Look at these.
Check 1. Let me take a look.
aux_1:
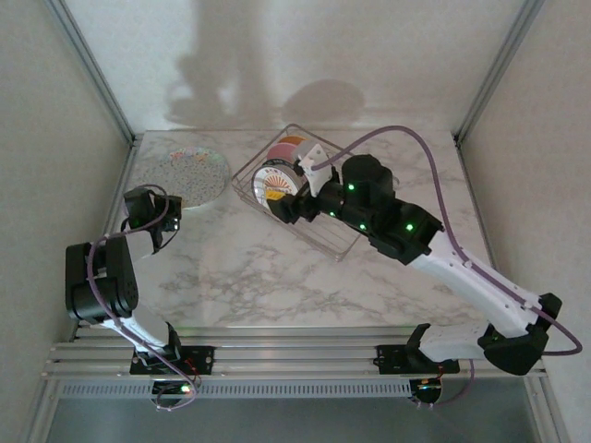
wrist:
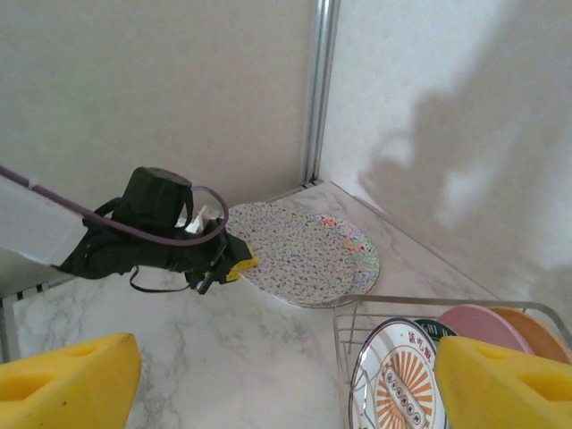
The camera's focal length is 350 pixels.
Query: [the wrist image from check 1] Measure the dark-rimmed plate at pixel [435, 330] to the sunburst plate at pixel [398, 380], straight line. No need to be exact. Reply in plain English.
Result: Approximately 3 inches.
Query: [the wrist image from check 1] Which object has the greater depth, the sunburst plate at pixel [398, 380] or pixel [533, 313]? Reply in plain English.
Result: It's pixel [533, 313].
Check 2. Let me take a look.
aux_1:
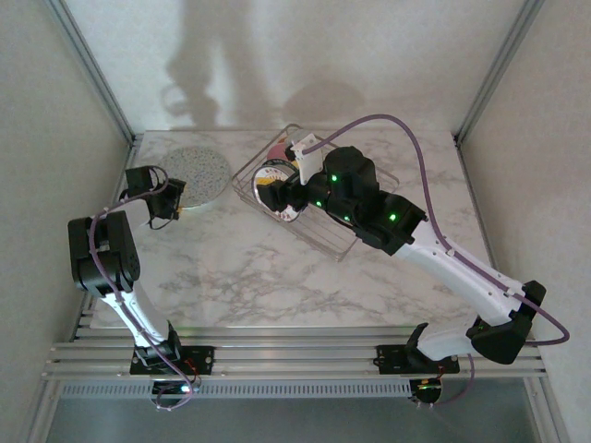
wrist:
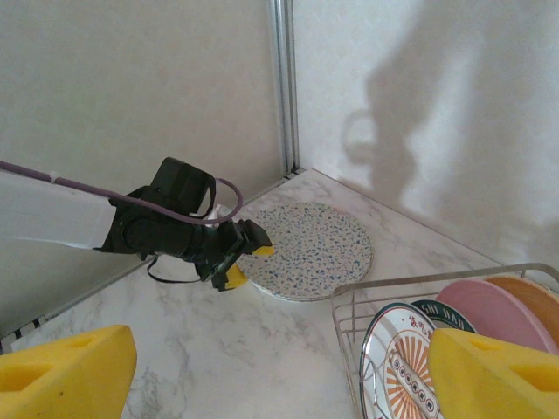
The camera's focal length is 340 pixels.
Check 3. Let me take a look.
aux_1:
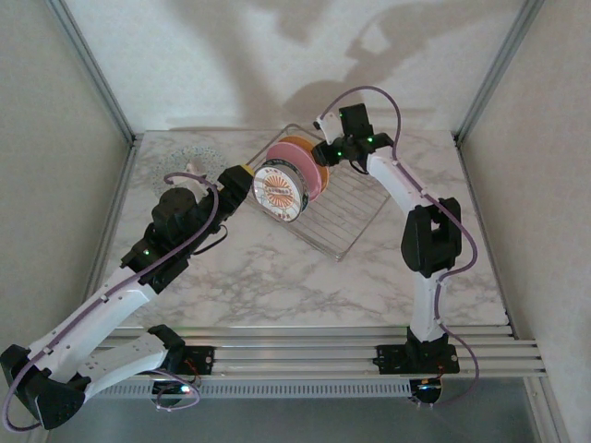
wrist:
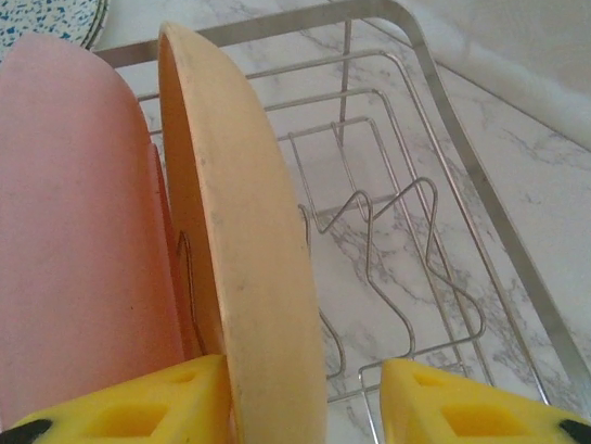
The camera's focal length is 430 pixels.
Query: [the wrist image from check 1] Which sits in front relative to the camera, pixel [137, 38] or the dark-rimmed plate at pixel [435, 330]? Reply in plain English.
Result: It looks like the dark-rimmed plate at pixel [435, 330] is nearer.
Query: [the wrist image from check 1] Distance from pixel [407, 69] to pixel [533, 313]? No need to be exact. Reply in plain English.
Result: The distance is about 18 inches.
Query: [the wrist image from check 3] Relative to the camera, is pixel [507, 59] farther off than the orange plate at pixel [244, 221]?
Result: Yes.
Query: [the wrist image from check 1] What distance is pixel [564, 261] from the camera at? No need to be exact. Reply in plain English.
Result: Looks like 20 inches.
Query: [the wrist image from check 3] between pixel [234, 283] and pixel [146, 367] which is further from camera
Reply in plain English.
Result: Pixel [146, 367], it's more distant.
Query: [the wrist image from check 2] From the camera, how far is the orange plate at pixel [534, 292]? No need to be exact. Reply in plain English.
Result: About 13 inches.
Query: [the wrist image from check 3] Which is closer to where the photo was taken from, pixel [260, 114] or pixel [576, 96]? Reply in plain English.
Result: Pixel [260, 114] is in front.
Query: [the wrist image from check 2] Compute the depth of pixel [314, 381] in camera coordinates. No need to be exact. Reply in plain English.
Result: 19 inches or so.
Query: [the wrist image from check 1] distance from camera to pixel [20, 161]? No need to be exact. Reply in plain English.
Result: Maybe 21 inches.
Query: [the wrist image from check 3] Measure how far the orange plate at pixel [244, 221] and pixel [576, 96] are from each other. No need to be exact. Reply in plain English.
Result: It's about 12 inches.
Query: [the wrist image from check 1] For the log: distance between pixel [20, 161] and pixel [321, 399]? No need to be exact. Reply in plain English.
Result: Close to 22 inches.
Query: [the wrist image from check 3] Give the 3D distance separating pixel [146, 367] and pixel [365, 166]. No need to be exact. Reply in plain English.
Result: Looks like 10 inches.
